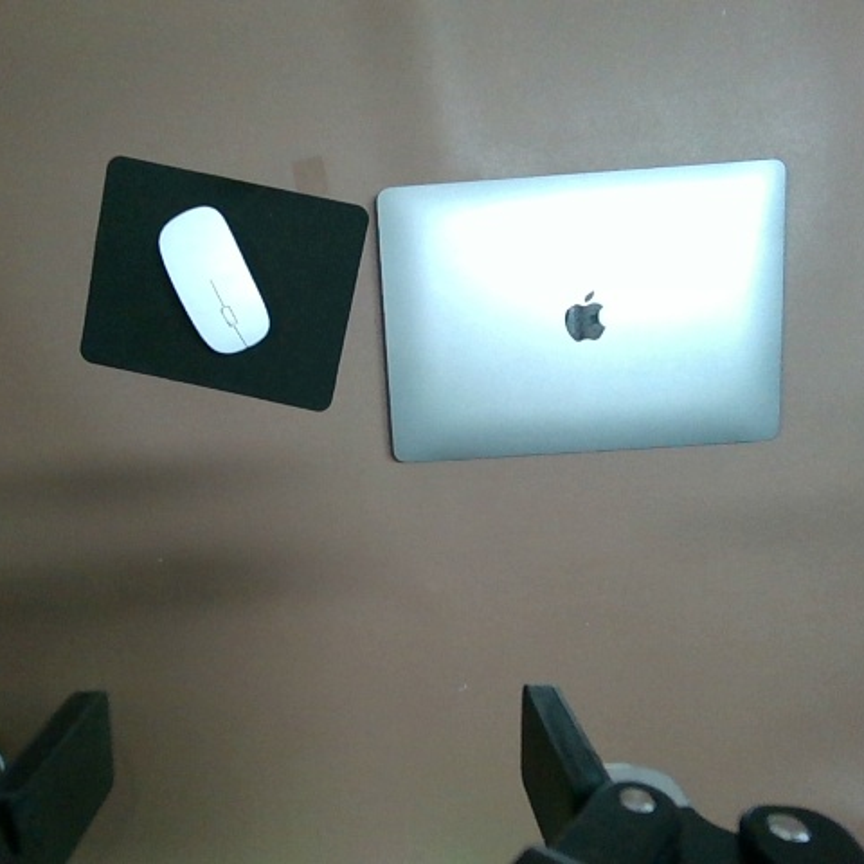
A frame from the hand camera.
In reality, the silver laptop is 20.6 cm wide.
From one end to the other, the silver laptop is roughly 29.8 cm.
